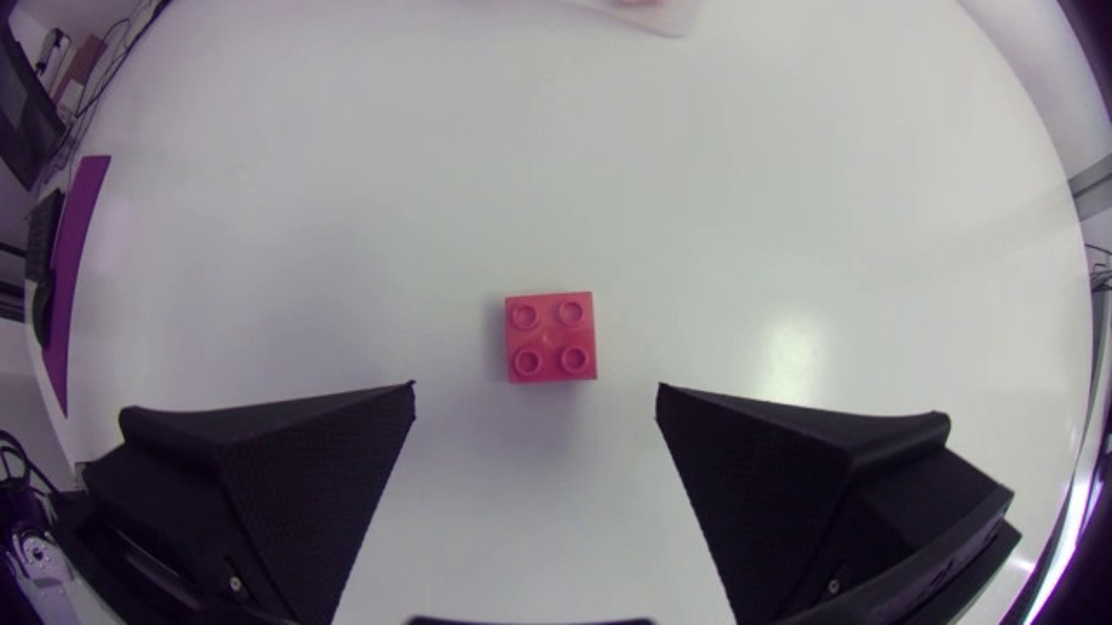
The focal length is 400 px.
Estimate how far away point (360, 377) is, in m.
0.163
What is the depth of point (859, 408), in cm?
13.8
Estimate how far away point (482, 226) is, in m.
0.168
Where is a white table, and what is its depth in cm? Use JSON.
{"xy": [817, 207], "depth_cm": 15.6}
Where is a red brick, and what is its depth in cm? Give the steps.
Location: (555, 339)
Edge pixels: (506, 340), (595, 335)
Apparent size = √((595 − 506)² + (340 − 335)²) = 89 px
Real size ≈ 3.1 cm
Distance from the camera = focal length × real size / apparent size = 400 × 3.1 / 89 = 13.9 cm
